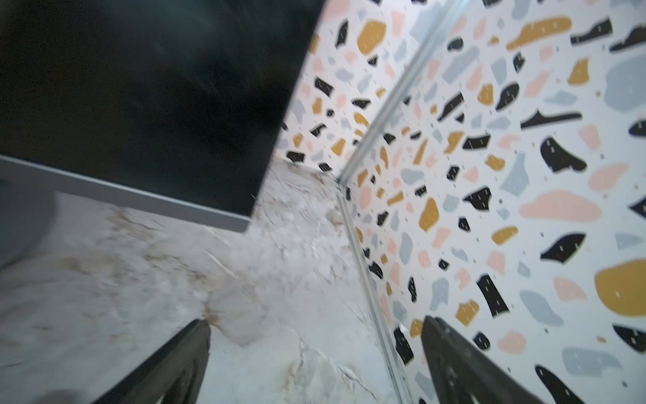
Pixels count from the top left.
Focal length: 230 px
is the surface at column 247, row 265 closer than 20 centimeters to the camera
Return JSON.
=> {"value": false}
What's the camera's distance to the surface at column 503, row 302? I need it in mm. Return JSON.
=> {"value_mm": 309}
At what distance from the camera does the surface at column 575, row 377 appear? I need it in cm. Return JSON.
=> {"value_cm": 23.7}
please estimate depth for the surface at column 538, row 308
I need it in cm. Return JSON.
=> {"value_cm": 27.4}
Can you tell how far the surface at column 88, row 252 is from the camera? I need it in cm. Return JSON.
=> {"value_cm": 28.7}
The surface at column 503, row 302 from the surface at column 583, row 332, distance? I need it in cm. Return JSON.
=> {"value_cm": 7.7}
